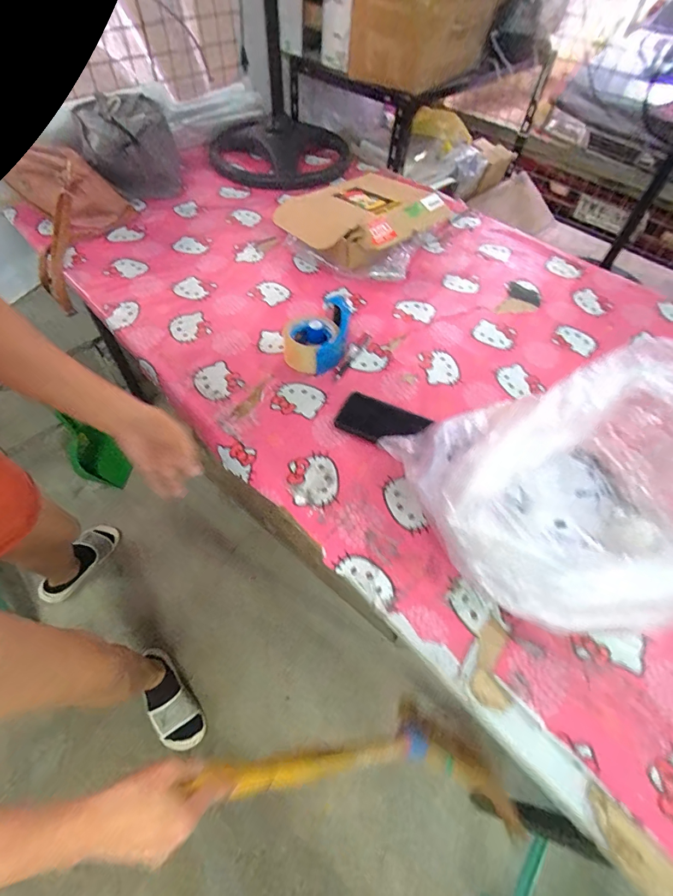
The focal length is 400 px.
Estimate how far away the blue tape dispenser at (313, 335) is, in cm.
71.4
